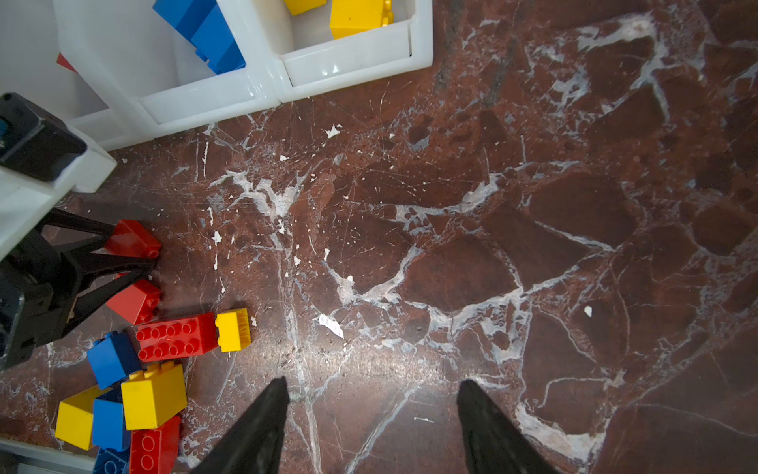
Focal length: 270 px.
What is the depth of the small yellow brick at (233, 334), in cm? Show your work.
Physical size ~ 3.2 cm
Edges: (230, 311), (236, 350)
Apparent size = sqrt((236 - 230)**2 + (350 - 311)**2) = 39 px
Distance from the camera = focal length * physical size / apparent size = 270 * 3.2 / 39 = 22.2 cm
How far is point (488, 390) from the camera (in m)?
0.213
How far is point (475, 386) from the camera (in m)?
0.086
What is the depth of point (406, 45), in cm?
18.6
